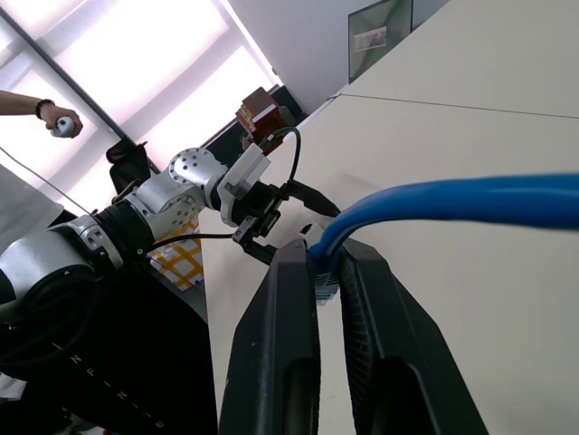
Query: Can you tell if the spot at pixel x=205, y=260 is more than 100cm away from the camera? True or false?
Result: False.
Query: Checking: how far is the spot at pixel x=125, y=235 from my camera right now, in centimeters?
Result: 36.6cm.
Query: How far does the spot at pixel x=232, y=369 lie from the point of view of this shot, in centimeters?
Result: 6.1cm.
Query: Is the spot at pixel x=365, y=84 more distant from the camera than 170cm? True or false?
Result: False.
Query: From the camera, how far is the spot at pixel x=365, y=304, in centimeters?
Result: 6.8cm.
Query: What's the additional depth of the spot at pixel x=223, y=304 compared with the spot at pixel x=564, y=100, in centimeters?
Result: 10.9cm.
